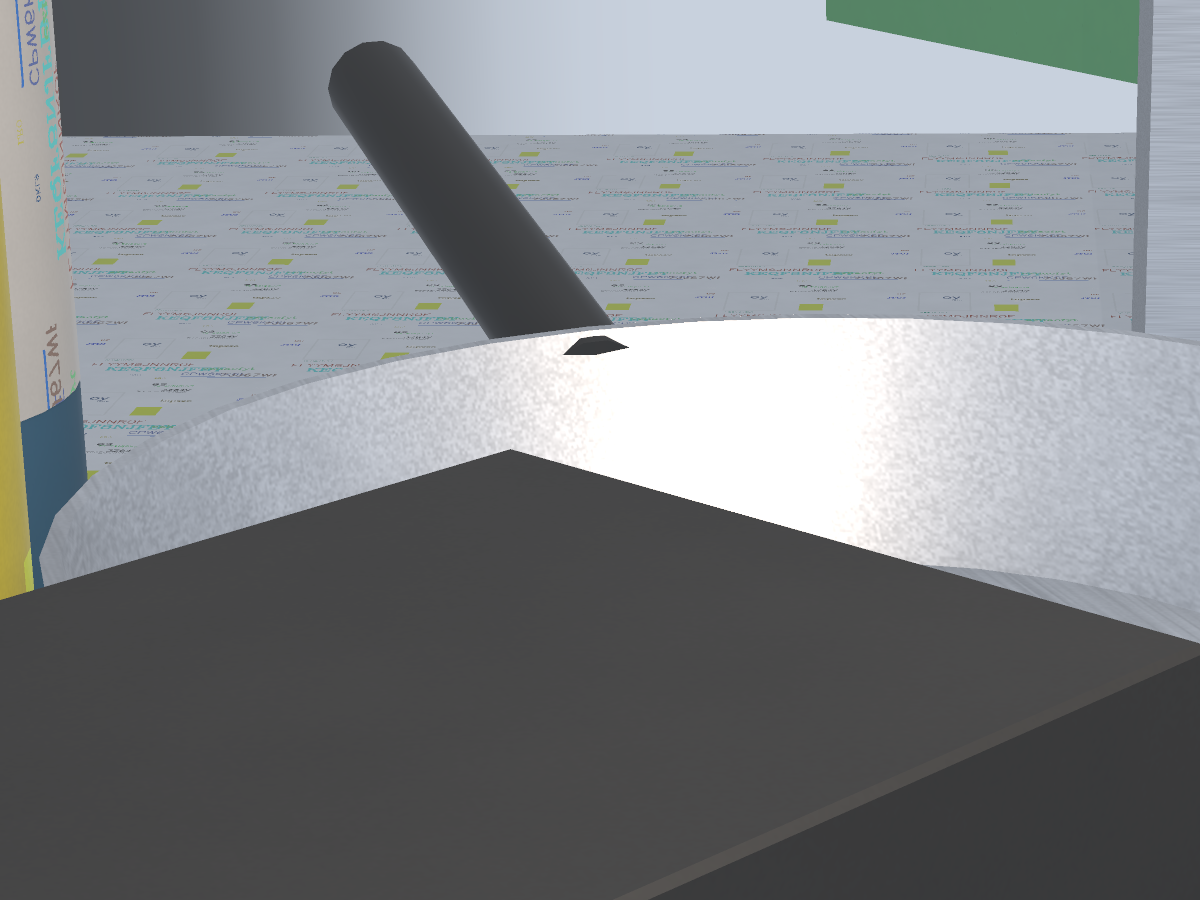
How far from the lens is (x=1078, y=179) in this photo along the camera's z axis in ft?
14.886

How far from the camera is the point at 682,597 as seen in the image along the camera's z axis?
31.0 cm

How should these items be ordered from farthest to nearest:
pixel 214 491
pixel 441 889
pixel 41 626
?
pixel 214 491 → pixel 41 626 → pixel 441 889

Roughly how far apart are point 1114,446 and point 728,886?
333 millimetres

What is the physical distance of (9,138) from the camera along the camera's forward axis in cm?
54.6

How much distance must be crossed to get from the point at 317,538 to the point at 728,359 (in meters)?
0.268

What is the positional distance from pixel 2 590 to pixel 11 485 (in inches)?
0.59

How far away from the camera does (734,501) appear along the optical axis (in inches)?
23.08

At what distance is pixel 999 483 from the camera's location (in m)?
0.580

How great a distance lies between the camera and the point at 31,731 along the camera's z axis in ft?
0.920

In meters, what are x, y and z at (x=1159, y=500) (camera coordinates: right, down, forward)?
(0.101, 0.009, 0.564)

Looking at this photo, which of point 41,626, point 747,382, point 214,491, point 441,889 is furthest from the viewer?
point 747,382

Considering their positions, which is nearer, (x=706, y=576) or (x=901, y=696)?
(x=901, y=696)

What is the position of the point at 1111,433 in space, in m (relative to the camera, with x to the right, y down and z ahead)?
(0.094, -0.003, 0.573)

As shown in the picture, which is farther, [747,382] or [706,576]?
[747,382]

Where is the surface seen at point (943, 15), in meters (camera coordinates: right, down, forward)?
(0.629, -0.795, 5.687)

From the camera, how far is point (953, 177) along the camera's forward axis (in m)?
4.573

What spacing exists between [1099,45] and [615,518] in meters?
5.116

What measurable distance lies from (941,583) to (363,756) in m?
0.069

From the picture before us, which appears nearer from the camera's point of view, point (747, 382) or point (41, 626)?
point (41, 626)

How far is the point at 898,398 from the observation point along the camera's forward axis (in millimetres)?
589

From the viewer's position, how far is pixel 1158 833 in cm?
29.4

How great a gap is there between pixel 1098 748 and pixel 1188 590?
0.276 metres
